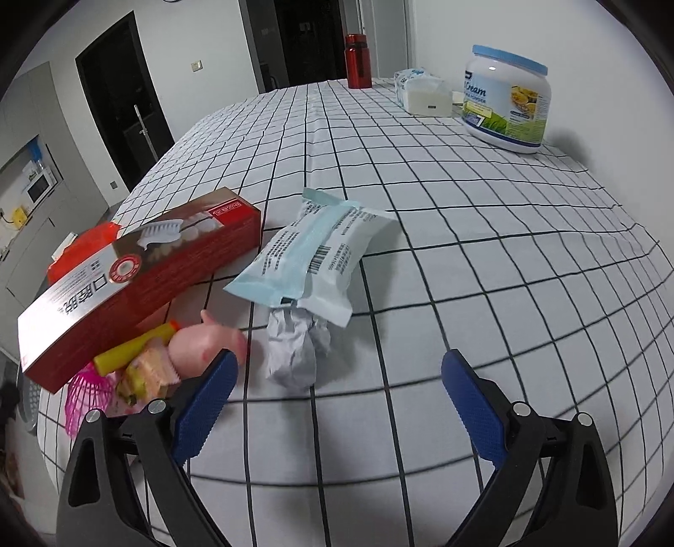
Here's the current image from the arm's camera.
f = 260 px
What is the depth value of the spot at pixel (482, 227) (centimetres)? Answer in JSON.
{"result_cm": 18.7}
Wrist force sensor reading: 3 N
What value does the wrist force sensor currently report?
The wrist force sensor reports 3 N.
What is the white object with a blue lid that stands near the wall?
It is a plastic tub with a printed label.
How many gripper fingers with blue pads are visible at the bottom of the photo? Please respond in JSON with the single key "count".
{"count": 2}
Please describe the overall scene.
A gripper with two dark fingers is positioned over a table covered with a white cloth bearing a black grid. A long red and white box, a sealed packet, a crumpled ball and several small colourful items are gathered on the left and in the centre, while a few containers stand farther back. Pale walls and dark doorways are visible in the background.
